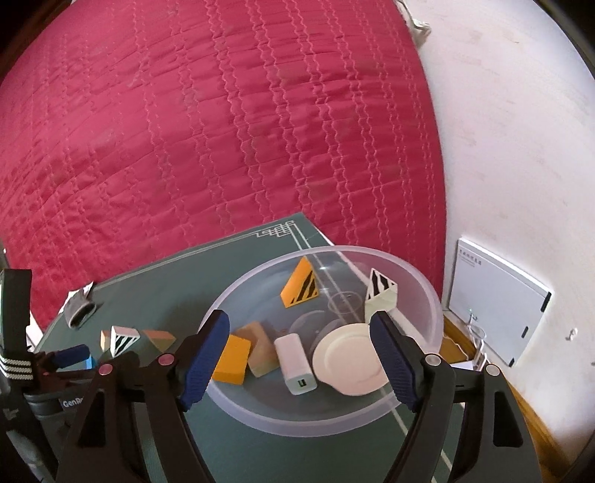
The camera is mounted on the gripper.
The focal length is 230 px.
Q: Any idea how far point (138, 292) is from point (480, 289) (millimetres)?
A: My estimate is 964 mm.
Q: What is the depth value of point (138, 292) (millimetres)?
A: About 375 mm from the camera.
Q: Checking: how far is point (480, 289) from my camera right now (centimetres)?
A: Close to 58.8 cm.
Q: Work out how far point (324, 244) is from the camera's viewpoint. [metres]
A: Somewhere near 0.378 m.
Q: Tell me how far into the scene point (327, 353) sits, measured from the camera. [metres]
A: Roughly 0.165 m from the viewpoint.
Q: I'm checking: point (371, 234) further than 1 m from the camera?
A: no
